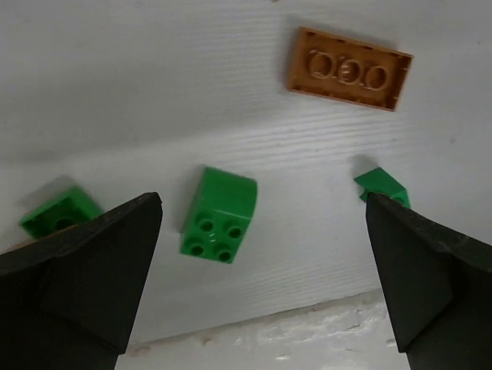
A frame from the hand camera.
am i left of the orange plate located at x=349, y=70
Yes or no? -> Yes.
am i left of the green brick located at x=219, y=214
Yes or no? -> No.
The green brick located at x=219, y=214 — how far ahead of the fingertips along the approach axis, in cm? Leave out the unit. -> 2
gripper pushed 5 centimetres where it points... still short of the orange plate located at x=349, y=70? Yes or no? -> Yes.
